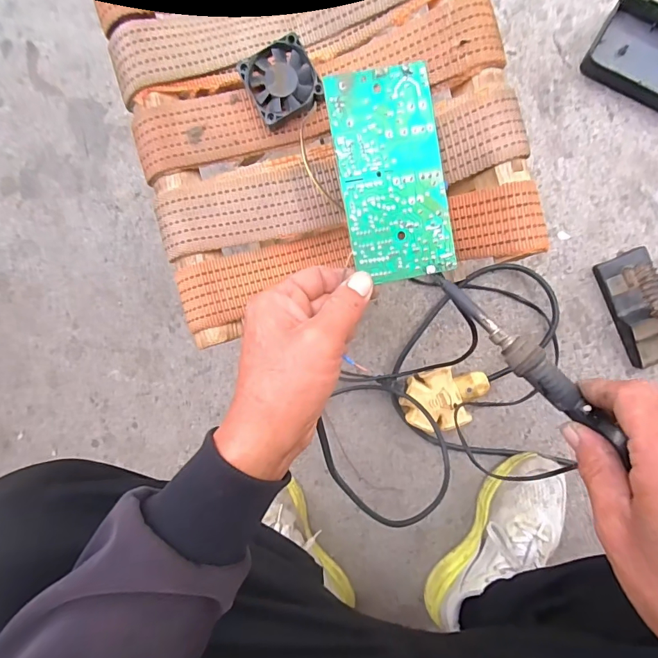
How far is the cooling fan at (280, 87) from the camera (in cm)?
31.1
